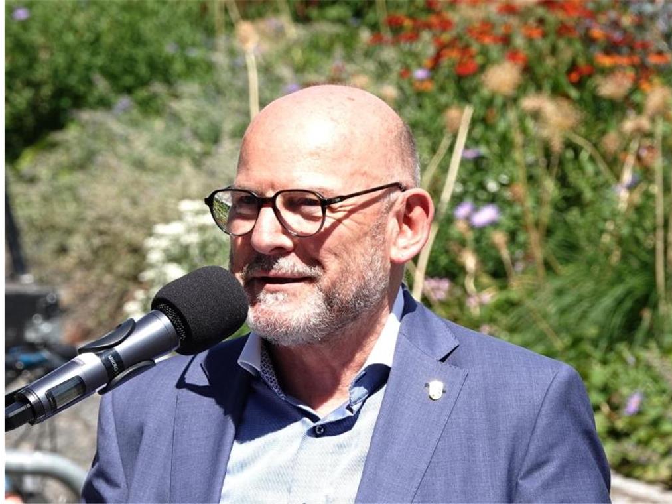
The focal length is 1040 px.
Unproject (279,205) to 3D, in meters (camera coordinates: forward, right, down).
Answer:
(2.35, -0.13, -0.10)

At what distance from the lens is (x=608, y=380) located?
5024 mm

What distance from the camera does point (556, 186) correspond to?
6434mm

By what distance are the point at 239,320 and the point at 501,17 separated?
559cm

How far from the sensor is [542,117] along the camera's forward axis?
19.8ft

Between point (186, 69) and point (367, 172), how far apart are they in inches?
284

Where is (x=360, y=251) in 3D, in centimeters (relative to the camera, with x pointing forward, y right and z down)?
(245, 6, 0)

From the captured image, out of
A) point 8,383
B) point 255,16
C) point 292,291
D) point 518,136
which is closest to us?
point 292,291

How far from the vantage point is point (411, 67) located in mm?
7622

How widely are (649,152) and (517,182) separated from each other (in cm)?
78

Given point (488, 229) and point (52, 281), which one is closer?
point (488, 229)

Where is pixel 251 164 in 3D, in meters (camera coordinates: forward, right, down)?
(2.42, -0.20, -0.20)

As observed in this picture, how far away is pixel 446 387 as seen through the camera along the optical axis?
2.45 metres

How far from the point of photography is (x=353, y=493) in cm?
235

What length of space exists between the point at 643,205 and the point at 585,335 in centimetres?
103

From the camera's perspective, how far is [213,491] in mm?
2414

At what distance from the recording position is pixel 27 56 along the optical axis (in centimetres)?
971

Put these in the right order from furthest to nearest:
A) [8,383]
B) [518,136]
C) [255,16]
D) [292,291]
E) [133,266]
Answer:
1. [255,16]
2. [133,266]
3. [518,136]
4. [8,383]
5. [292,291]

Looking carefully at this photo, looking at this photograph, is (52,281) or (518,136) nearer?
(518,136)

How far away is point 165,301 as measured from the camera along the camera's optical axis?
2.09 metres

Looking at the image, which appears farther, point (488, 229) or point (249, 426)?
point (488, 229)

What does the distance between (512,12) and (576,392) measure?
17.3 ft

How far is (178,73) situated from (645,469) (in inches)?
236
